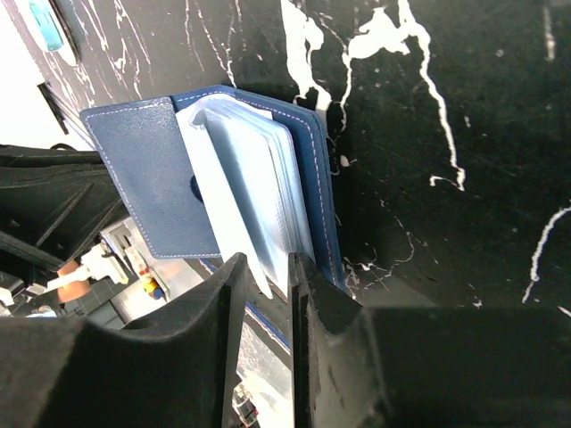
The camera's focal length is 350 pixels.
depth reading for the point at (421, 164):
104 mm
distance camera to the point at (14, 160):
200 mm
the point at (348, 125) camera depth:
117 mm
